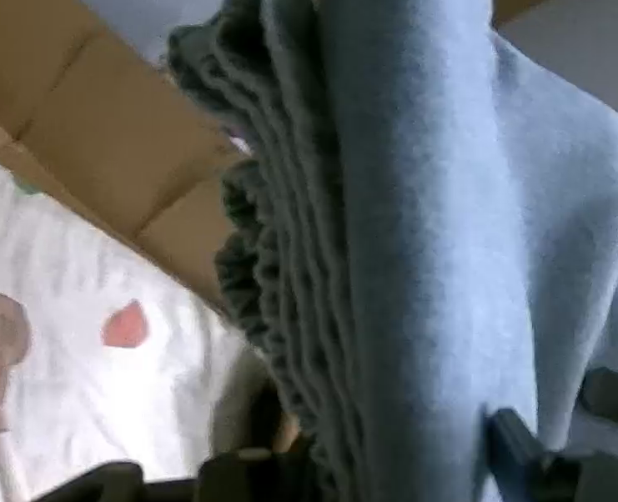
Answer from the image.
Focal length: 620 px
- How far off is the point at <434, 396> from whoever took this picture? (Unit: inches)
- Estimated at 4.2 inches.
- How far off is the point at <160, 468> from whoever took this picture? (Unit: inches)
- Estimated at 24.6 inches.
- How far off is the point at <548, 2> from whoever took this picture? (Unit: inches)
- Estimated at 27.6 inches.
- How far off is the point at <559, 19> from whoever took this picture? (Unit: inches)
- Estimated at 26.0 inches.
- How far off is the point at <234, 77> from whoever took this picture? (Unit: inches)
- Estimated at 5.0 inches.
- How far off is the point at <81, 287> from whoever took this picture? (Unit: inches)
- Estimated at 25.6 inches.
